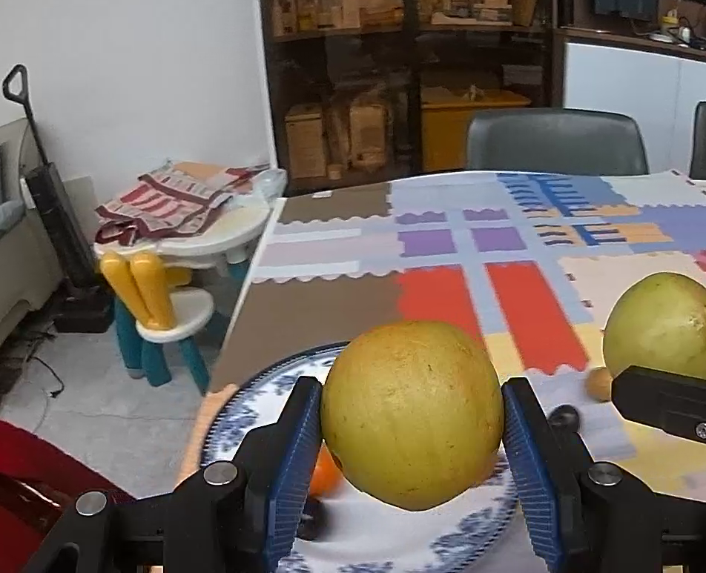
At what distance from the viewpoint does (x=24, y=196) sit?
1.522m

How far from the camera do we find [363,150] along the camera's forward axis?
140.6 cm

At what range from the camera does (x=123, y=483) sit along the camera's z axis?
43.06 inches

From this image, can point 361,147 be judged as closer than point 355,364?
No

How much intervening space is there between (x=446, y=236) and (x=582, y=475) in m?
0.500

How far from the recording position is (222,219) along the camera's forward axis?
4.200 ft

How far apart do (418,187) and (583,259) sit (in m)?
0.307

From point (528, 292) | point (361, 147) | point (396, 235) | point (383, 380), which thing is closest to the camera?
point (383, 380)

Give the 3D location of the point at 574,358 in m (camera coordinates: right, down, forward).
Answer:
(0.185, 0.063, 0.350)

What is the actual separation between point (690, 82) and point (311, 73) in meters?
1.171

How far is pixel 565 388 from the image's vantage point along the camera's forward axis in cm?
32.4

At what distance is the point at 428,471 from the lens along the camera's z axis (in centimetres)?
9.6

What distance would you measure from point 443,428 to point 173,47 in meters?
1.727

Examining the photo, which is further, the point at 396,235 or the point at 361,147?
the point at 361,147

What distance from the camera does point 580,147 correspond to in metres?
0.725

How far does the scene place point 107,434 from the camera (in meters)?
1.249

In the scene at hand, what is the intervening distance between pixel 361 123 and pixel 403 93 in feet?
0.557

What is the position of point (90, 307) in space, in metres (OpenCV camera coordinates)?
(-1.117, 0.094, 1.707)

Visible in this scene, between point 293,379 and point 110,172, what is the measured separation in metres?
1.713

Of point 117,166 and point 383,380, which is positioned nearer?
point 383,380

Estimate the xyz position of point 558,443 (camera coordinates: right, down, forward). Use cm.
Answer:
(4.1, 3.3, 8.2)

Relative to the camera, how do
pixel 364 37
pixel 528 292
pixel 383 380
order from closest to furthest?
pixel 383 380, pixel 528 292, pixel 364 37

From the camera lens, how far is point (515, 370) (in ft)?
1.150
